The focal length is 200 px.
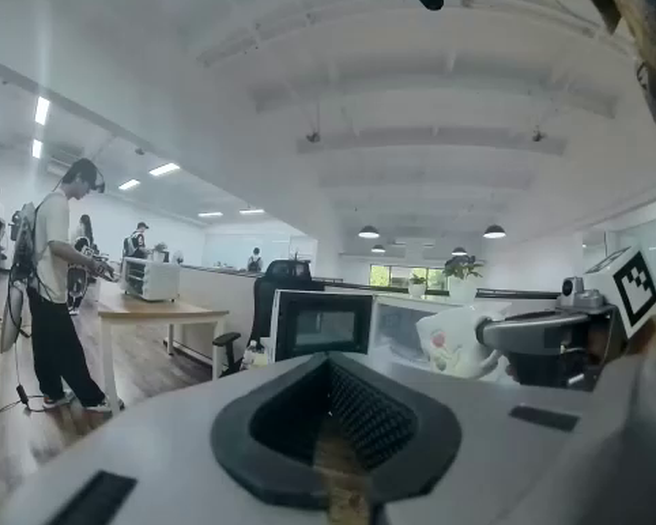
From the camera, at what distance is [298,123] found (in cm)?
307.8

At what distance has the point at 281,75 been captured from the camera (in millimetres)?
2084

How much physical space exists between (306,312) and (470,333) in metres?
0.496

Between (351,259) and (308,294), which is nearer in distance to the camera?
(308,294)

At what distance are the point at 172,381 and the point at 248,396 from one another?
6.664ft

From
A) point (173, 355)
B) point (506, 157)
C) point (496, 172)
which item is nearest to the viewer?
point (173, 355)

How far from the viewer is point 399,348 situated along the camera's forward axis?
0.745 meters

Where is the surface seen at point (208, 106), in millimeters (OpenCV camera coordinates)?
(-1539, -1986, 1984)

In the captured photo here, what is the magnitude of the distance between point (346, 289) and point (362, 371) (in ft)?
4.653

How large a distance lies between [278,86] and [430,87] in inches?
82.54

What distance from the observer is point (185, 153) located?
195.9 cm

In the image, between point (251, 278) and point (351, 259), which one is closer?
point (251, 278)

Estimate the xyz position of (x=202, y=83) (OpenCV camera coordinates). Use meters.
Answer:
(-1.567, -2.195, 1.752)

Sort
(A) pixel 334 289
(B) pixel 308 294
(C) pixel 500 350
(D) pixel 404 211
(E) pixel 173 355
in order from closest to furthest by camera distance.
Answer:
(C) pixel 500 350
(B) pixel 308 294
(A) pixel 334 289
(E) pixel 173 355
(D) pixel 404 211

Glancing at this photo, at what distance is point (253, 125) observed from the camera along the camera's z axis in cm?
277.3

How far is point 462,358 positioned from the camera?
18.8 centimetres

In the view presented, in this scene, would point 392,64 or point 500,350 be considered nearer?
point 500,350

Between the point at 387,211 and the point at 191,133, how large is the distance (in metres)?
4.980

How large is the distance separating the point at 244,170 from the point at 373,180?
297.2 cm

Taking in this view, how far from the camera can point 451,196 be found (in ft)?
14.621

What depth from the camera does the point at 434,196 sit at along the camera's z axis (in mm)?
4631

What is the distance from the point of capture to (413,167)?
393.7 cm

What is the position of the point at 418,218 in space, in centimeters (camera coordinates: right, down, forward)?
(265.3, -127.0, 562.8)
